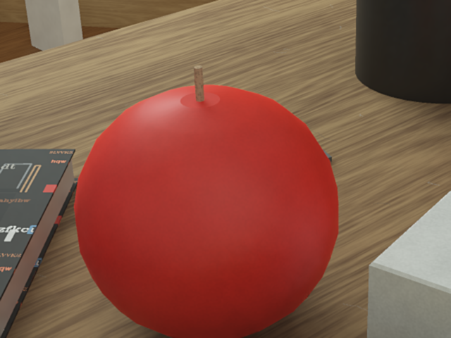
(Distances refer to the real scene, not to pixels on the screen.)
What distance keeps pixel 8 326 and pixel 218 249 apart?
0.296 feet

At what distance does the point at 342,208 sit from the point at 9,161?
13.3cm

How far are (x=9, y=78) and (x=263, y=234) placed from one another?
283mm

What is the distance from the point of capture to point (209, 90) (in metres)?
0.28

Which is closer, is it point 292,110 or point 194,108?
point 194,108

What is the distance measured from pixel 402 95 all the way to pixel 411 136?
41 mm

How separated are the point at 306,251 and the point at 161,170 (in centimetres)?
4.7

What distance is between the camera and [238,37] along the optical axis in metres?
0.54

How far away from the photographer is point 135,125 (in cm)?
26.8

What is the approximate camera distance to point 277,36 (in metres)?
0.54

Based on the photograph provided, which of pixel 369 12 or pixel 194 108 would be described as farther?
pixel 369 12

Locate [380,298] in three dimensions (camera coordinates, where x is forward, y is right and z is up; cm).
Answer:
(24.2, 4.0, -3.3)

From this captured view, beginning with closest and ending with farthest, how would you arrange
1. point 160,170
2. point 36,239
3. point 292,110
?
point 160,170 < point 36,239 < point 292,110

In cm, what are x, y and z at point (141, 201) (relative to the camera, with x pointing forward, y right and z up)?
(25.3, -2.3, -0.9)

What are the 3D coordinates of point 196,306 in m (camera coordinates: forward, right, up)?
(0.258, -0.008, -0.038)

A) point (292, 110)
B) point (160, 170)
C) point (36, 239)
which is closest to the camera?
point (160, 170)

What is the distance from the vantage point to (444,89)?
44.0 cm

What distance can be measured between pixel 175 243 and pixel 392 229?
12.1cm

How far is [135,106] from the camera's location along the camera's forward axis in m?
0.28

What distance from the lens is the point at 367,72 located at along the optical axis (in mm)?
462

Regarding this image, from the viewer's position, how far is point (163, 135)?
260mm

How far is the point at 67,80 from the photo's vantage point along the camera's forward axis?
49.2 centimetres
